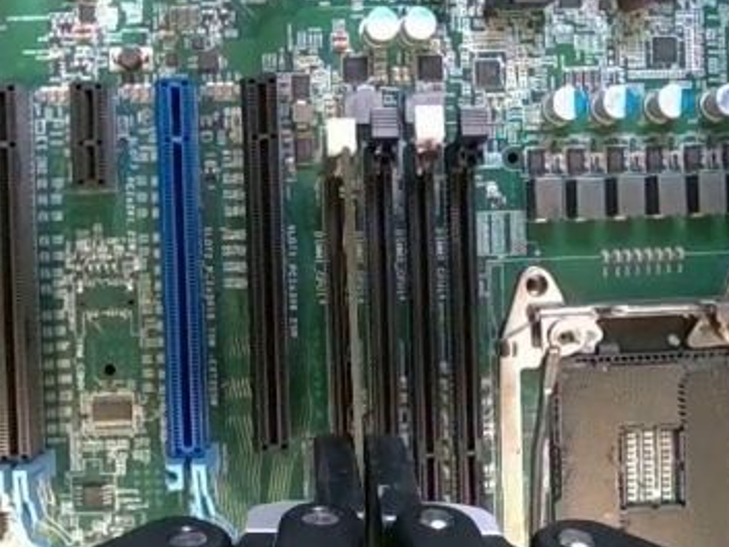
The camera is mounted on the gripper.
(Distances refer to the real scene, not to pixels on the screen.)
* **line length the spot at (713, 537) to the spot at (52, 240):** 7 in
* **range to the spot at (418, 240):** 8 in
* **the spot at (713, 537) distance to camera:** 9 in
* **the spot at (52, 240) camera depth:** 8 in
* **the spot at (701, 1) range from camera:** 8 in
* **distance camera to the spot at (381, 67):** 8 in
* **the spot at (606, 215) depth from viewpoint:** 8 in
